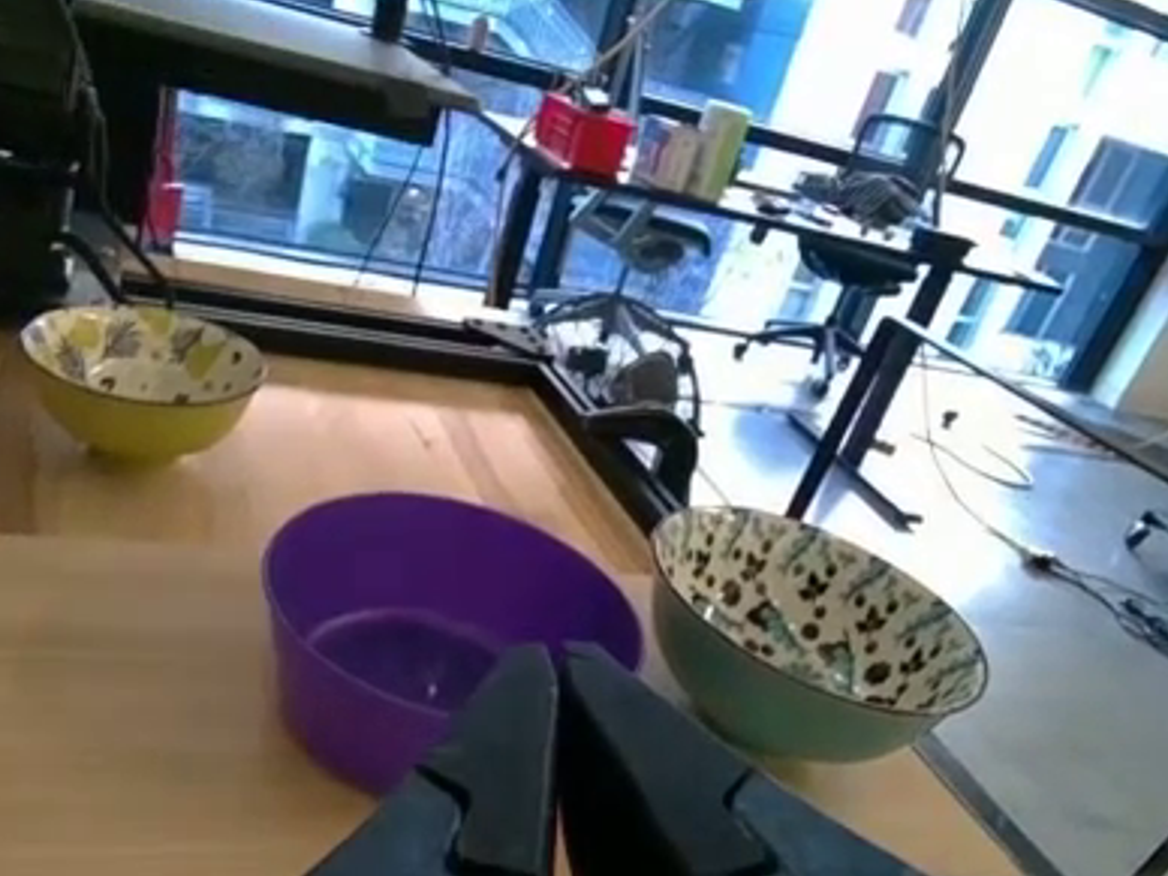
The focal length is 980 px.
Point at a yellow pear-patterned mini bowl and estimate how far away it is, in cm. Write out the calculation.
Position in the image: (146, 374)
Opposite edges: (37, 385), (260, 385)
Apparent span = 260 − 37 = 223 px
Real span ≈ 10.9 cm
Depth = focal length × real span ÷ apparent span = 980 × 10.9 ÷ 223 = 47.9 cm
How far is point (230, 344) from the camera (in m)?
0.536
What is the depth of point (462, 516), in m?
0.344
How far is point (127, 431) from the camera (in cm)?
46.1
